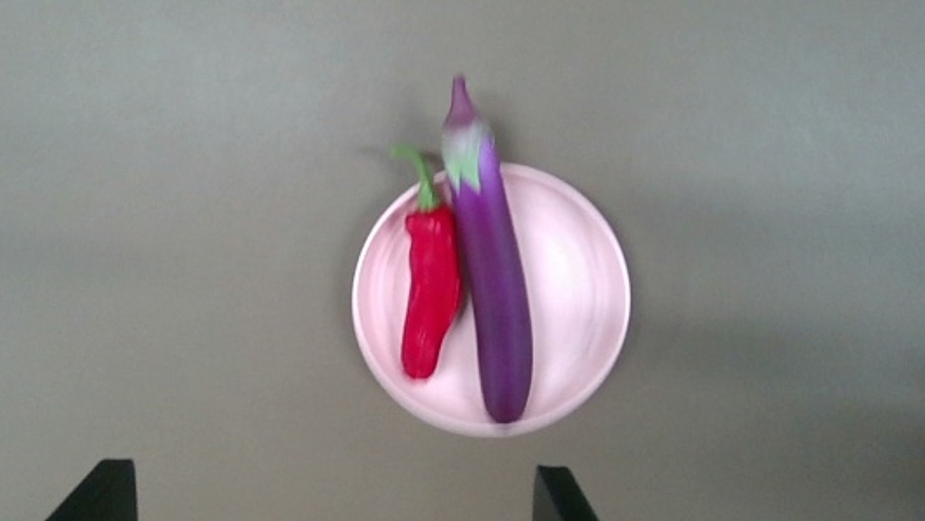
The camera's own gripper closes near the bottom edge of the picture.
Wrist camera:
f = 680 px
How much further along its pointing direction must the tool tip go to reach the level of the eggplant @ (486, 234)? (Unit: cm) Leave out the unit.
29.4
You're looking through the wrist camera. How would you move to aim straight at the red chili pepper @ (432, 258)? (Unit: cm) Leave out the unit. Use signs: + is left and down.
[-4.8, -2.8]
How far is the pink plate @ (575, 272) beyond where the jaws currently end, along the gripper axis? (Unit: cm) Leave out the unit.
33.5
For the gripper to line up with the eggplant @ (486, 234), what vertical move in the end effector's frame is needed? (Unit: cm) Leave out the unit. Count down as positive.
-4.7
